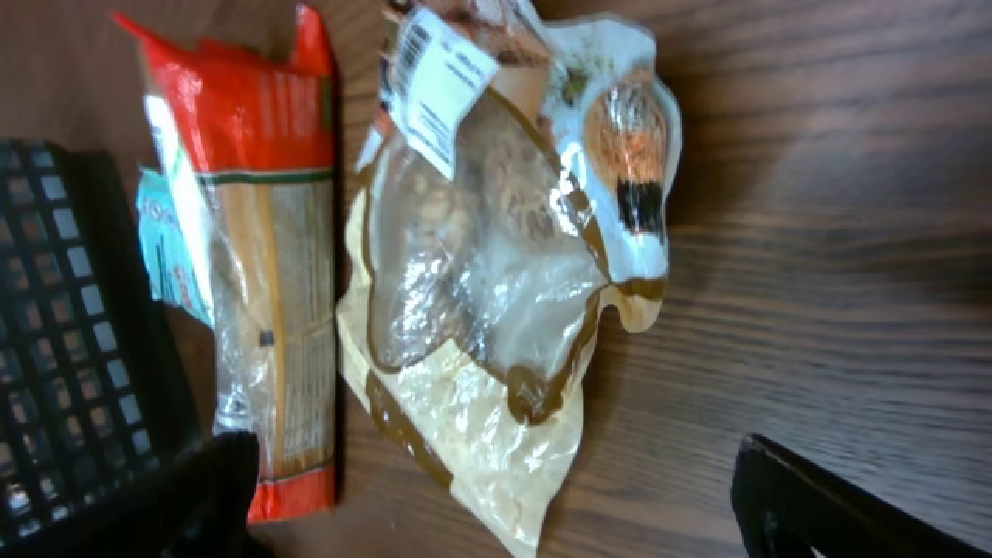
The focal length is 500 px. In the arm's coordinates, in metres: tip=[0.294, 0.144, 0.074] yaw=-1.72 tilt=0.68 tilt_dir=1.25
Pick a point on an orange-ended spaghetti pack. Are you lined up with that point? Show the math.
Orange-ended spaghetti pack: at (236, 106)
Going straight down, the gripper lands at: (662, 322)
Error right in the picture ~ -0.171 m
Error up in the picture ~ 0.064 m
Picture right, in the arm's axes = (cos(yaw), sin(yaw)) = (cos(-1.72), sin(-1.72)) = (-0.149, -0.989)
Picture up, in the arm's axes = (-sin(yaw), cos(yaw)) = (0.989, -0.149)
Move = error right * picture right + error up * picture up = -0.171 * (-0.149, -0.989) + 0.064 * (0.989, -0.149) = (0.089, 0.160) m
New position = tip + move = (0.294, 0.144) + (0.089, 0.160) = (0.383, 0.304) m
Distance to move = sqrt(0.089**2 + 0.160**2) = 0.183 m
Lined up (within 0.02 m)? 0.183 >= 0.02, so no
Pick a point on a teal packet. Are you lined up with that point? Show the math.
Teal packet: at (160, 233)
Going straight down, the gripper lands at: (662, 322)
Error right in the picture ~ -0.361 m
Error up in the picture ~ -0.022 m (measured parallel to the ground, though from here the point appears above the landing spot)
Picture right, in the arm's axes = (cos(yaw), sin(yaw)) = (cos(-1.72), sin(-1.72)) = (-0.149, -0.989)
Picture up, in the arm's axes = (-sin(yaw), cos(yaw)) = (0.989, -0.149)
Move = error right * picture right + error up * picture up = -0.361 * (-0.149, -0.989) + (-0.022) * (0.989, -0.149) = (0.032, 0.360) m
New position = tip + move = (0.294, 0.144) + (0.032, 0.360) = (0.326, 0.504) m
Distance to move = sqrt(0.032**2 + 0.360**2) = 0.361 m
Lined up (within 0.02 m)? 0.361 >= 0.02, so no
